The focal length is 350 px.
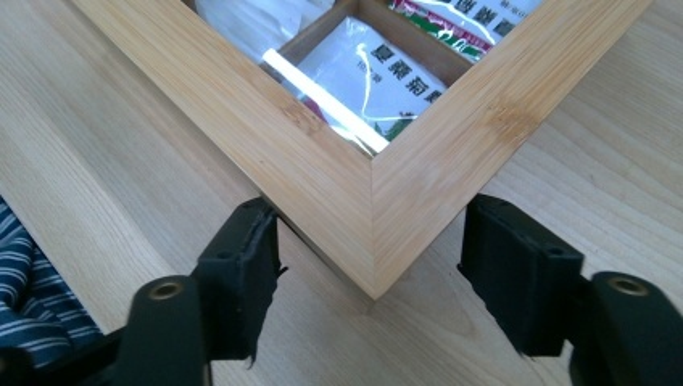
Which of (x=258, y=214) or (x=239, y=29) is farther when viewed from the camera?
(x=239, y=29)

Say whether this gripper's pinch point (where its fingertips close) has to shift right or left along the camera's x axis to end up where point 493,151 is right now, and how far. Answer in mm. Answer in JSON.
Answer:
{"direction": "right", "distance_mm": 32}

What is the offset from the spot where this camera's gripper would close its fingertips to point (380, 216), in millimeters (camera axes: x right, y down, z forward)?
(1, -1, -23)

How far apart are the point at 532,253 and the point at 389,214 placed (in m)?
0.033

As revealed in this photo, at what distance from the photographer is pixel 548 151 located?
0.185 m

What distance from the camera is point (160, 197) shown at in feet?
0.608

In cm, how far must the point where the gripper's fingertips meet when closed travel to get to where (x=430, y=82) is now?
5.2

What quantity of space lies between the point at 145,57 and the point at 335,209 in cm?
8.1

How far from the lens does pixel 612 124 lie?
0.189 meters

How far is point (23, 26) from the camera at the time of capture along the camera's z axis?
0.765ft

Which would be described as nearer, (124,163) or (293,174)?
(293,174)

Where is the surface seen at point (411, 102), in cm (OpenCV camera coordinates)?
(2.4, -3.1, 12.0)

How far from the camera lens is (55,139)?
20.1 centimetres

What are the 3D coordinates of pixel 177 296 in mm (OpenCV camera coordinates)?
(-29, 19, 63)

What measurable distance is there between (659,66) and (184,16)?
9.87 inches

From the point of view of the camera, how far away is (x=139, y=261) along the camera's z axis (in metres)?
0.174

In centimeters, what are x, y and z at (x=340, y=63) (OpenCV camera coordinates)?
(0.0, -4.7, 12.6)

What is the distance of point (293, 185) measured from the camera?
94mm

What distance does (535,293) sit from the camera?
7.1 centimetres

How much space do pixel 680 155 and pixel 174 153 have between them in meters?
0.269

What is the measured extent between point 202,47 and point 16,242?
164mm

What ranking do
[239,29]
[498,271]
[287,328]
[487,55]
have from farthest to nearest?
[287,328] → [239,29] → [487,55] → [498,271]

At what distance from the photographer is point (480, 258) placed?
0.296 ft

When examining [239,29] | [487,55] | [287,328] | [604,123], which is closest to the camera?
[487,55]

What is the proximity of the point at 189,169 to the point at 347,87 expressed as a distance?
111 mm

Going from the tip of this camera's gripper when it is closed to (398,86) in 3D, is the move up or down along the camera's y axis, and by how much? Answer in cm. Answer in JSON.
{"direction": "up", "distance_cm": 4.4}

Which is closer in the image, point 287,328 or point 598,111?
point 287,328
